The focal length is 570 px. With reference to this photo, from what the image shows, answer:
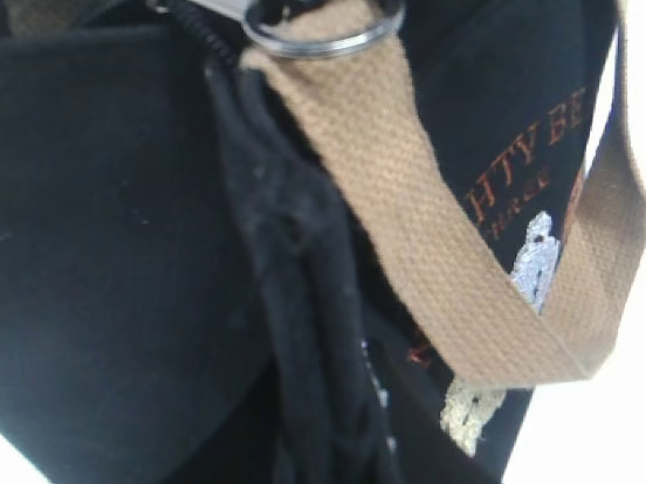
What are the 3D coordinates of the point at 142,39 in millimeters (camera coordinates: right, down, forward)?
(-29, -33, 93)

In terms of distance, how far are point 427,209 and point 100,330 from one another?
0.071 metres

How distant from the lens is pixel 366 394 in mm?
93

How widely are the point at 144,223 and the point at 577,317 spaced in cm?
16.1

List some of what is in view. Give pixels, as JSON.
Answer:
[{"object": "silver ring", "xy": [323, 25]}]

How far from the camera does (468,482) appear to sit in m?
0.072

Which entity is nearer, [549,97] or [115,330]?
[115,330]

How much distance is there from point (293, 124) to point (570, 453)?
17.7cm

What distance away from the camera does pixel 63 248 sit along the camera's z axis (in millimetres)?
108

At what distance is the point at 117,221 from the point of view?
10.8cm

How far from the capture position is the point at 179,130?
4.00 inches

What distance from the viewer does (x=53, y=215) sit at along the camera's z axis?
10.4 cm

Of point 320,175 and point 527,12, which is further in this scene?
point 527,12

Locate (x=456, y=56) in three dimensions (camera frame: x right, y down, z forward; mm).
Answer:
(31, -43, 133)

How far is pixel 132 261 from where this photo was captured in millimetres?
113

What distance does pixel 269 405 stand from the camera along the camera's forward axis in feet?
0.294

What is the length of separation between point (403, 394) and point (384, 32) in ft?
0.192

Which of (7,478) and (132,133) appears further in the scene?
(7,478)
